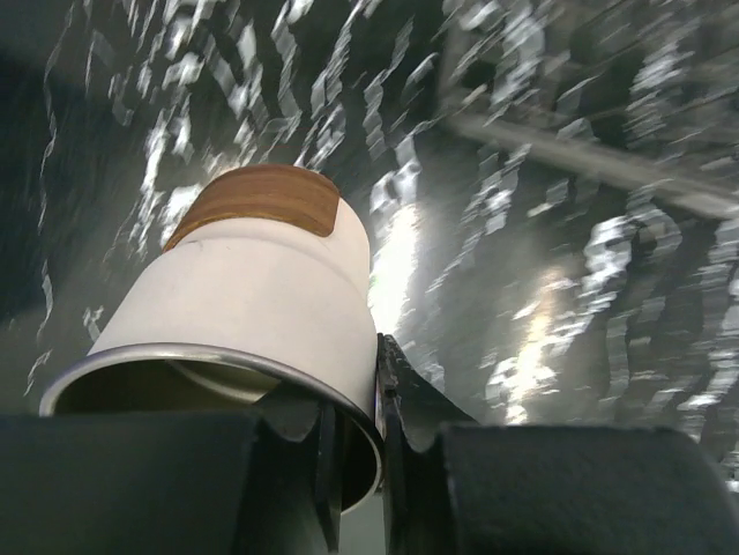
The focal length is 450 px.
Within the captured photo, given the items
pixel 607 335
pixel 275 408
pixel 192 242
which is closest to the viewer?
pixel 275 408

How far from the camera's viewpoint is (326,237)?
0.405 ft

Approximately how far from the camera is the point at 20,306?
289 millimetres

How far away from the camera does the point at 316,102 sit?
28.0 centimetres

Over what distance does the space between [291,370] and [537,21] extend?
11.60 inches

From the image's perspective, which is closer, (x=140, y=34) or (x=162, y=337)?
(x=162, y=337)

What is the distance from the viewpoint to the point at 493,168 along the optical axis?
0.991 feet

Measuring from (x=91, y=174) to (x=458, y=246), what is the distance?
0.24m

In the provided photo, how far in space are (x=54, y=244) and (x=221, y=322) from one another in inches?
10.34

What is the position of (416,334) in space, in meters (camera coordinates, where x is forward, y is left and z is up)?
(0.324, -0.032, -0.038)

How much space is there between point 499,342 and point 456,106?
16.8 centimetres

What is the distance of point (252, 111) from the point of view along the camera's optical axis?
277mm

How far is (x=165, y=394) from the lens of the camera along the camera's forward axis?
0.13 metres

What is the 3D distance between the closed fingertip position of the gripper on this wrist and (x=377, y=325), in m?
0.17

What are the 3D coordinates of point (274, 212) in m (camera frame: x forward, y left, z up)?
(0.119, 0.026, 0.018)

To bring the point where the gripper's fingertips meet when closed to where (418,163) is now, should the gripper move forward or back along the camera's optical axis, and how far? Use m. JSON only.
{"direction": "forward", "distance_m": 0.146}

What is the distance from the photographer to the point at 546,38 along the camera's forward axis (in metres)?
0.29

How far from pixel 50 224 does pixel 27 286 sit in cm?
4.4

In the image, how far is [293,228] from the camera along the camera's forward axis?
0.384 feet

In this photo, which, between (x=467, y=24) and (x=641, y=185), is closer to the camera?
(x=467, y=24)

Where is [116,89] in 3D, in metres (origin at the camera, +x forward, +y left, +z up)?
(0.266, 0.152, 0.115)

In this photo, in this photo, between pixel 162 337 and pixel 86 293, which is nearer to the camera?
pixel 162 337

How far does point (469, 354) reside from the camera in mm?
332

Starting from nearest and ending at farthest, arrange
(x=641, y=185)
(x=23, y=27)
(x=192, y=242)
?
1. (x=192, y=242)
2. (x=23, y=27)
3. (x=641, y=185)

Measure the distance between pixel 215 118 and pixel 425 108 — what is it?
5.19 inches

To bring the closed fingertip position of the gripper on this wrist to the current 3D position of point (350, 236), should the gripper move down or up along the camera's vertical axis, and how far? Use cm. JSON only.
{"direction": "up", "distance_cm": 3.3}

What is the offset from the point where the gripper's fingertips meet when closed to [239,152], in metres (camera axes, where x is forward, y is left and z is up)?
(0.132, 0.081, 0.101)
